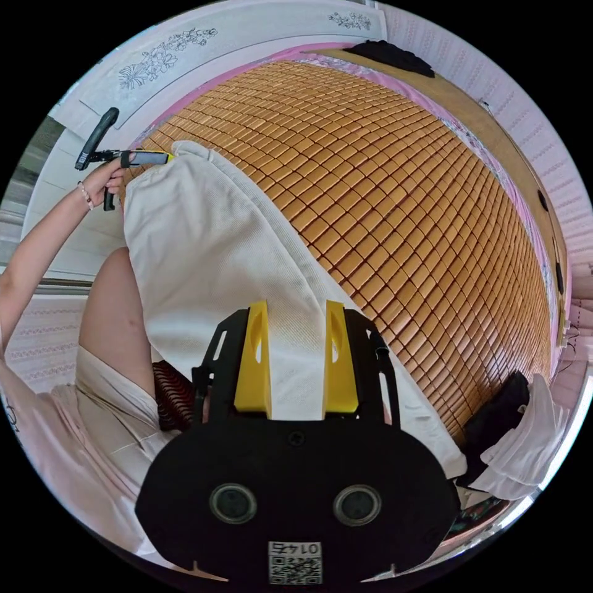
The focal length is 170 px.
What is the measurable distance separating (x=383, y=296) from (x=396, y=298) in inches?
0.79

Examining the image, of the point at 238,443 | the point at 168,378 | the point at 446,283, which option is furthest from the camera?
the point at 168,378

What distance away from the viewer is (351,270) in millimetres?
223

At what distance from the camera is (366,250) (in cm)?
22.2

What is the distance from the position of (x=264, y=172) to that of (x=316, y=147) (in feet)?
0.339

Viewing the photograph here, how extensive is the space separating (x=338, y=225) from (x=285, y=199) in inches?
3.38

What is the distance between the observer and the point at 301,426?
47 millimetres

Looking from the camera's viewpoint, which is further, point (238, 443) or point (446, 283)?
point (446, 283)

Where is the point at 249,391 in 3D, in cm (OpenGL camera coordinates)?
(-1.8, -3.7, -6.3)

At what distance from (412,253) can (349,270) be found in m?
0.106

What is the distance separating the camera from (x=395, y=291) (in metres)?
0.220

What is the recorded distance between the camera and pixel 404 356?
0.218 meters

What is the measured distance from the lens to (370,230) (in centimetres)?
22.3

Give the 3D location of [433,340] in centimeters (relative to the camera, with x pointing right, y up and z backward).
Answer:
(21.6, -6.3, -21.6)

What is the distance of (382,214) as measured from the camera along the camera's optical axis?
22.1 cm

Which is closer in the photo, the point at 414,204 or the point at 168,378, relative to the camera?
the point at 414,204

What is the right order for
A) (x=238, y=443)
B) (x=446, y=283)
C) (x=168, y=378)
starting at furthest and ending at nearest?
(x=168, y=378), (x=446, y=283), (x=238, y=443)

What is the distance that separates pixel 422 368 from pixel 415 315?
8.6 cm

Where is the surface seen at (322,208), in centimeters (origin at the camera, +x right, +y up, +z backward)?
(4.0, 13.0, -22.5)

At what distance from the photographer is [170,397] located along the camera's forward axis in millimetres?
320

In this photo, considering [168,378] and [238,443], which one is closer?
[238,443]

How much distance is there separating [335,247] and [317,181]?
0.370 feet

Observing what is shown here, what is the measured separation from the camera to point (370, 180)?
221mm
